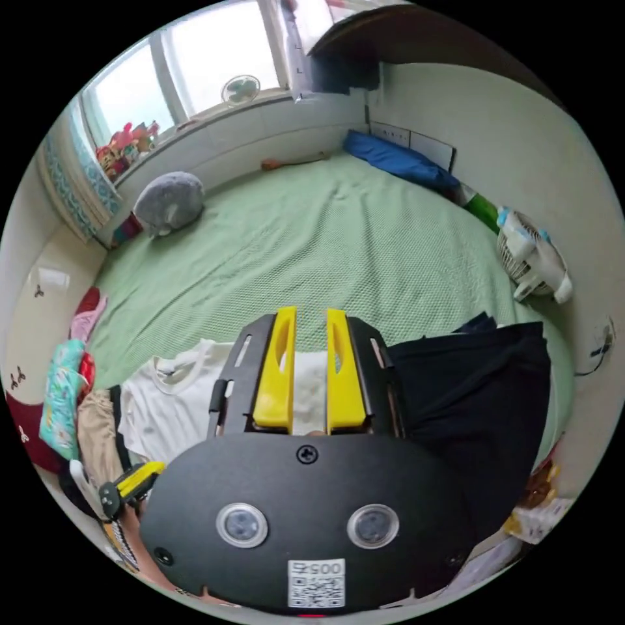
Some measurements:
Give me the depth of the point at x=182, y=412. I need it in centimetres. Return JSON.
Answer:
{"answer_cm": 27.2}
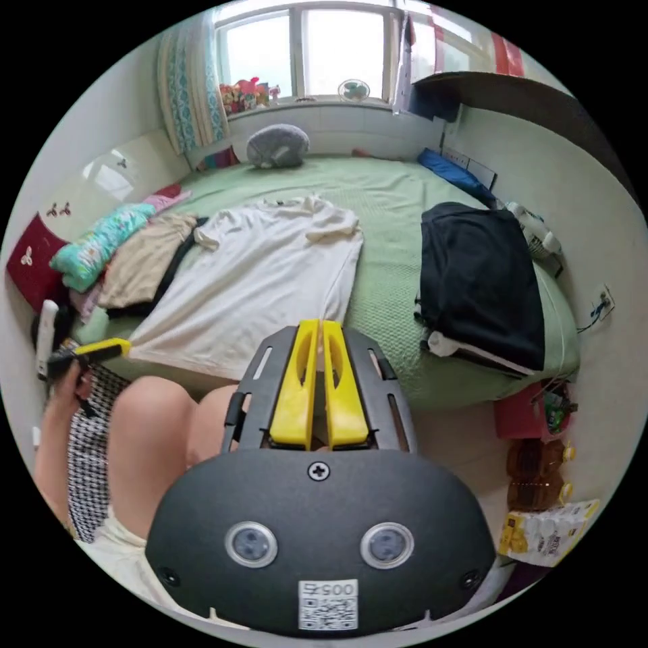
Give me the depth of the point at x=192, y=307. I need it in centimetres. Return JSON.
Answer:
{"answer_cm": 33.8}
